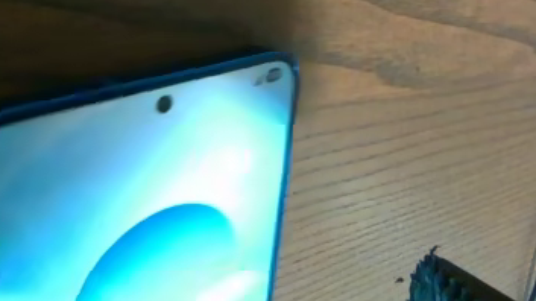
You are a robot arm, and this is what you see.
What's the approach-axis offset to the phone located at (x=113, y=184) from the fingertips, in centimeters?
0.6 centimeters

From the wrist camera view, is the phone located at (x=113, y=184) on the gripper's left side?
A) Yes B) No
A

